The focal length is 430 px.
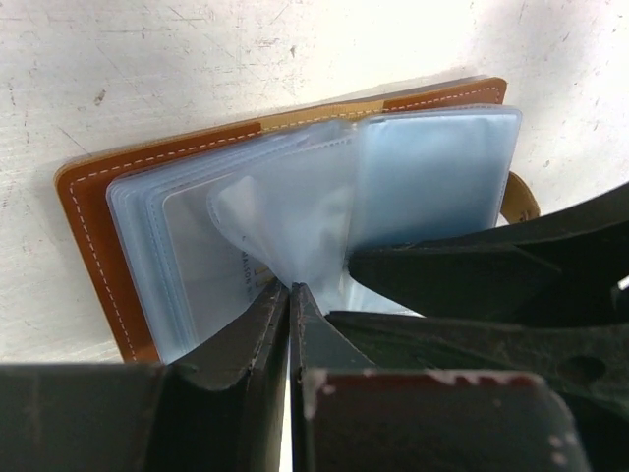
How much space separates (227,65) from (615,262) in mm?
131

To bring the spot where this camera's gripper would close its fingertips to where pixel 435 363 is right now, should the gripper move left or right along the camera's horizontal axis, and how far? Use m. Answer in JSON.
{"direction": "right", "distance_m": 0.044}

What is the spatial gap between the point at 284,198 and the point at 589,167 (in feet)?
0.685

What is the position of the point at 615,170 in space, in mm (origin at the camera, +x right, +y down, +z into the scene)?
(192, -42, 274)

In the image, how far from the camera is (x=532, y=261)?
0.142 m

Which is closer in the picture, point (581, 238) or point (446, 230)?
point (581, 238)

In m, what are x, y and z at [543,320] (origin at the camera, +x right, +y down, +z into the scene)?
(0.083, 0.030, 0.155)

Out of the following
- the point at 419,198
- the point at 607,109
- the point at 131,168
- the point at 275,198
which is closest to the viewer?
the point at 131,168

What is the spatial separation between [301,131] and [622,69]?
190 millimetres

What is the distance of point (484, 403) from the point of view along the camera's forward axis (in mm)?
31

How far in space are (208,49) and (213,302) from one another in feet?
0.250

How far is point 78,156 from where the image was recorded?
0.353 feet

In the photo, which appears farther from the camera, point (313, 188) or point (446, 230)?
point (446, 230)

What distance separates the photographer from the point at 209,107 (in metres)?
0.119

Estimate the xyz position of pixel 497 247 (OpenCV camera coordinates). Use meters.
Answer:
(0.062, 0.004, 0.145)

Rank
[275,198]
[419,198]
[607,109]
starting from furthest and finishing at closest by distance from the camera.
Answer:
[607,109], [419,198], [275,198]

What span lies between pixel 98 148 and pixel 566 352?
12.8 cm

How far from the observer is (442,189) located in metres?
0.163

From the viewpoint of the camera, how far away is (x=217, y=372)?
0.073m

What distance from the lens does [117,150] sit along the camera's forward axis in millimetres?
112

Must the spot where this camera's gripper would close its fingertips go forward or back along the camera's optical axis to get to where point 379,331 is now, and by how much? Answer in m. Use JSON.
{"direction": "back", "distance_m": 0.021}

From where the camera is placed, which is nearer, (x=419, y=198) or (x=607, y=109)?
(x=419, y=198)

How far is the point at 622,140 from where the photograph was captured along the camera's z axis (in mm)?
259

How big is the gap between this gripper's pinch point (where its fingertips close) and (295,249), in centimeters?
1.4

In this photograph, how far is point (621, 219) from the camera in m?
0.126

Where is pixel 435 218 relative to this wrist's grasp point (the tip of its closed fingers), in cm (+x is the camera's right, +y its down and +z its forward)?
(5.6, -2.6, 2.0)

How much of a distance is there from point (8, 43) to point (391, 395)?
107 millimetres
